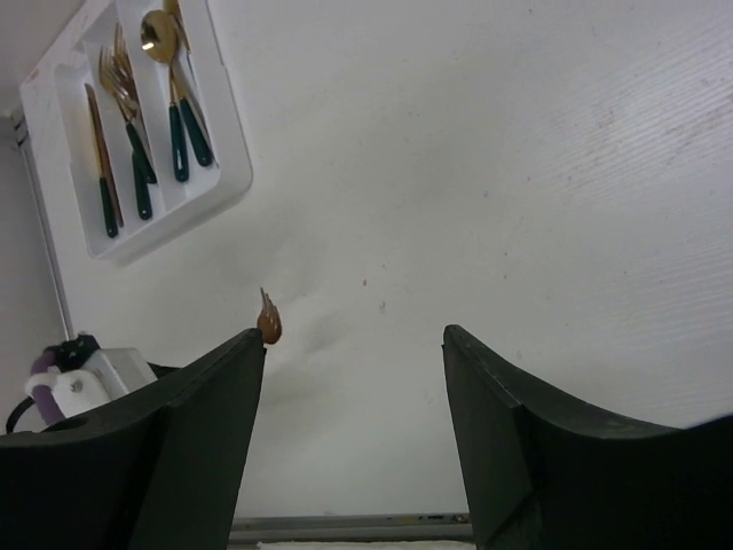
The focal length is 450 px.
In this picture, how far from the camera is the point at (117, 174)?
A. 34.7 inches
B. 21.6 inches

B. 21.6 inches

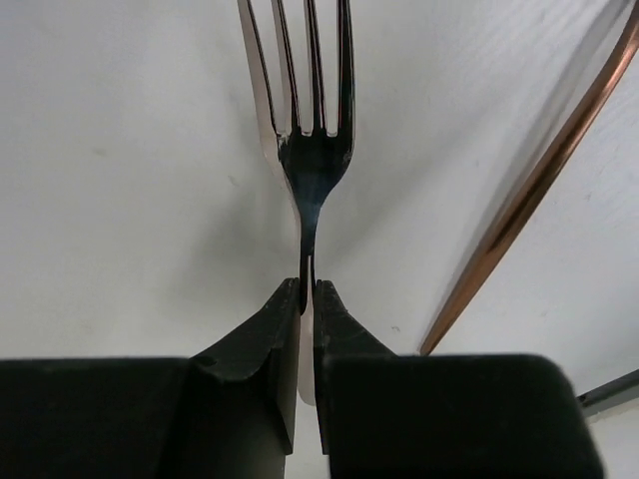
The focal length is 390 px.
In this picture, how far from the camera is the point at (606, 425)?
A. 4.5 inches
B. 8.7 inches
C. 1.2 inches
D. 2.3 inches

B. 8.7 inches

